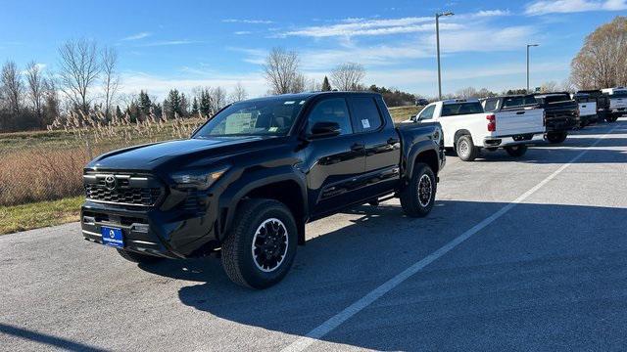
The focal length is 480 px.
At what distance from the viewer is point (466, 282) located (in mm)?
4656

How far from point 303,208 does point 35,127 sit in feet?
220

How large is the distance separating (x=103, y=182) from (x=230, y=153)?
1.27m

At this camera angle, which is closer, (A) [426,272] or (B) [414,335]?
(B) [414,335]

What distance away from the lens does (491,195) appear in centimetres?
912

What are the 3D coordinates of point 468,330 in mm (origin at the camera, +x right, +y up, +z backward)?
(1176, -1176, -3650)

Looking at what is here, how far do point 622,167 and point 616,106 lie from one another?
21058 mm

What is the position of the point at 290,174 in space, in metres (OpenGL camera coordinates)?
(-0.23, 0.01, -4.92)

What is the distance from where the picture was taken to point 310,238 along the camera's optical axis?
6660 millimetres

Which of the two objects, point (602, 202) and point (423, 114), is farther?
point (423, 114)

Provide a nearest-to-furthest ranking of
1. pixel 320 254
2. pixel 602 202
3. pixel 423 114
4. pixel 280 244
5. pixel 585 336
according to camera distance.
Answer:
pixel 585 336 → pixel 280 244 → pixel 320 254 → pixel 602 202 → pixel 423 114

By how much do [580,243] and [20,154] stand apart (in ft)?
42.4

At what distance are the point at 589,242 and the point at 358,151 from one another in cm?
298

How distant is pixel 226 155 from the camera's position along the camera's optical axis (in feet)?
14.6

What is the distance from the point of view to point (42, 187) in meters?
11.6

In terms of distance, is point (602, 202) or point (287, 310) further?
point (602, 202)

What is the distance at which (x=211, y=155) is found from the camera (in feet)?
14.4

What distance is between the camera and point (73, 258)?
624 cm

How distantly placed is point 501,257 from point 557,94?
17.5m

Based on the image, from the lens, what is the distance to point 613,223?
661 centimetres

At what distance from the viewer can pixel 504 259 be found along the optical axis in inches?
208

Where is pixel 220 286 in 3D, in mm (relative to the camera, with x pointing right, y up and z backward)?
(-941, -1131, -4902)

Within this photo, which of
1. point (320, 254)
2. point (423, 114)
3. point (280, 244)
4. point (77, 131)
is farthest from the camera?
point (423, 114)
